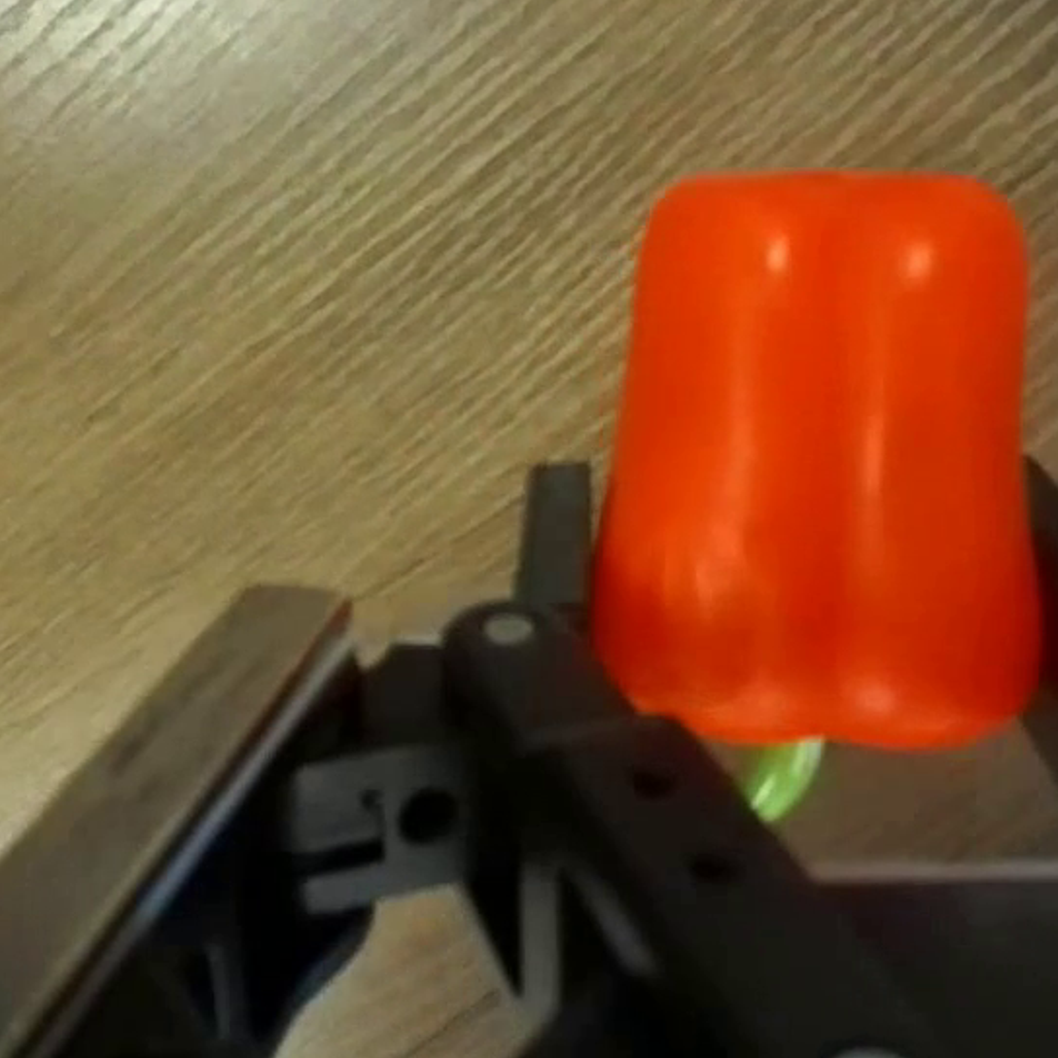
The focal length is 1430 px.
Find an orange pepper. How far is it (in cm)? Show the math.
Location: (823, 459)
Edges: (817, 172), (817, 743)
Apparent size = 743 - 172 = 571 px
Physical size ≈ 5.9 cm
Distance = focal length × physical size / apparent size = 1430 × 5.9 / 571 = 14.8 cm
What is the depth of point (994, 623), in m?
0.142
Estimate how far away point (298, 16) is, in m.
0.227
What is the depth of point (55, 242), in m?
0.241
